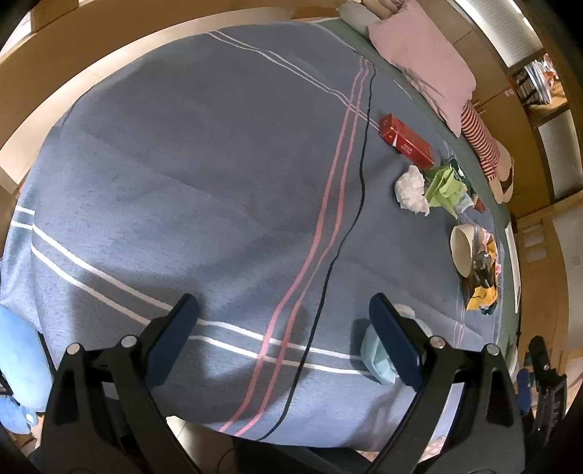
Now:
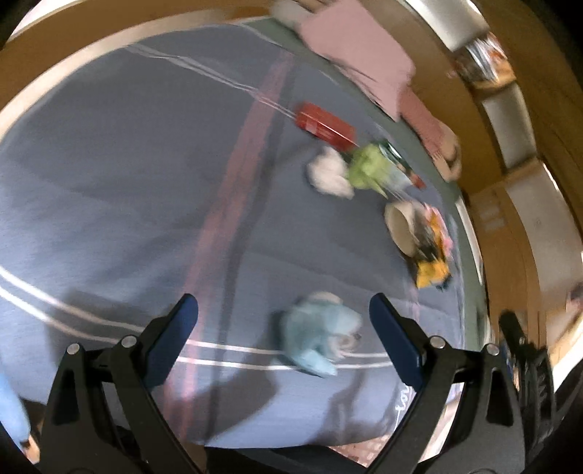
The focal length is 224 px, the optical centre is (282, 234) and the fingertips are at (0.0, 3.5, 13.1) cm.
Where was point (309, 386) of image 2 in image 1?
[368, 391]
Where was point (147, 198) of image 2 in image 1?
[251, 196]
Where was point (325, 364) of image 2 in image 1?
[390, 372]
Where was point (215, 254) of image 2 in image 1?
[316, 260]
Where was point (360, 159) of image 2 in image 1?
[438, 180]
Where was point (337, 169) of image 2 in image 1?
[420, 188]
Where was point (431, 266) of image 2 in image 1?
[484, 292]
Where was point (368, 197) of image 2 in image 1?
[438, 217]
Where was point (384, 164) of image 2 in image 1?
[458, 187]
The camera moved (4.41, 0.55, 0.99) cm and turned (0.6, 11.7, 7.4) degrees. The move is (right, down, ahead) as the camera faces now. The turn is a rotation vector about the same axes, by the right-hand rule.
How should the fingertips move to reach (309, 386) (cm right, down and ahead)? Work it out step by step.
In image 1: (368, 391)
Lens distortion: too large to triangulate
Estimated depth ≈ 17.0 cm
Right of the camera ≈ 2.5 cm
Down from the camera ≈ 13.9 cm
Offset = (right, down, depth) - fingertips = (2.5, 13.9, 17.0) - (0.0, 3.5, 13.1) = (2.5, 10.4, 3.9) cm
Would the fingertips close on that exact spot? no
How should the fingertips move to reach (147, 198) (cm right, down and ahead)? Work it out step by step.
In image 1: (251, 196)
Lens distortion: too large to triangulate
Estimated depth ≈ 14.6 cm
Right of the camera ≈ -10.2 cm
Down from the camera ≈ -2.7 cm
Offset = (right, down, depth) - fingertips = (-10.2, -2.7, 14.6) - (0.0, 3.5, 13.1) = (-10.2, -6.2, 1.5) cm
Would the fingertips close on that exact spot? no
